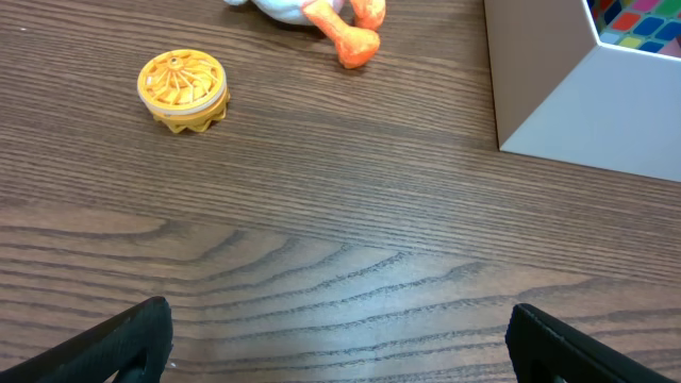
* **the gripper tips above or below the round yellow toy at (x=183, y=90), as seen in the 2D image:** below
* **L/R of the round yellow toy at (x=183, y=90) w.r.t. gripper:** left
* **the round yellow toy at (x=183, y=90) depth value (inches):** 7.9
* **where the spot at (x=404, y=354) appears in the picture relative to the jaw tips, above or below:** below
